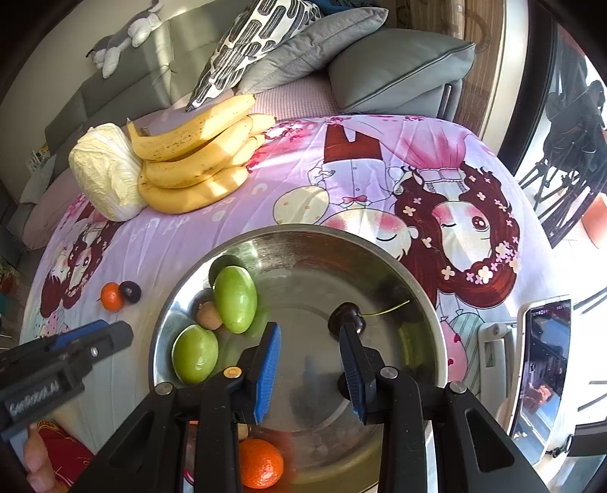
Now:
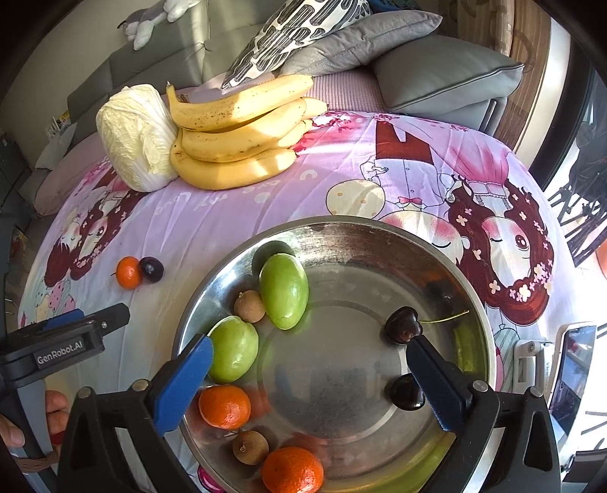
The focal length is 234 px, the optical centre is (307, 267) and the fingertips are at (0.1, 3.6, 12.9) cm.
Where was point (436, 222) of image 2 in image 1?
[380, 216]
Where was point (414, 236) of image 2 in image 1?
[350, 234]
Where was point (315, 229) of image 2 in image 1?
[258, 240]
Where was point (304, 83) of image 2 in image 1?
[246, 103]
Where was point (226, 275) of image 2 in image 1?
[187, 291]
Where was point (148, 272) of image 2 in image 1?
[127, 294]
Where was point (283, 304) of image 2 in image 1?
[232, 310]
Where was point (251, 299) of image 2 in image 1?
[208, 308]
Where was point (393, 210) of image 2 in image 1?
[336, 211]
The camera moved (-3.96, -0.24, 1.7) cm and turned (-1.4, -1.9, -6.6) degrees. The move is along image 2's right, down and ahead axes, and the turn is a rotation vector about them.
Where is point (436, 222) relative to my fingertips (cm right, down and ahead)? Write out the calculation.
Match in image 1: (380, 216)
Lens distortion: too large to triangulate
Depth ≈ 20.2 cm
Right of the camera ≈ 12.6 cm
Down from the camera ≈ -4.5 cm
From the fingertips = (right, down, depth) - fingertips = (12.6, -4.5, 20.2) - (0.1, 3.6, 12.9) = (12.5, -8.1, 7.3) cm
Between the fingers? no
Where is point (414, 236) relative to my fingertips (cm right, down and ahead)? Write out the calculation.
Match in image 1: (350, 234)
Lens distortion: too large to triangulate
Depth ≈ 16.8 cm
Right of the camera ≈ 8.3 cm
Down from the camera ≈ -2.4 cm
From the fingertips = (right, down, depth) - fingertips = (8.3, -2.4, 16.8) - (0.1, 3.6, 12.9) = (8.2, -6.0, 3.9) cm
Between the fingers? no
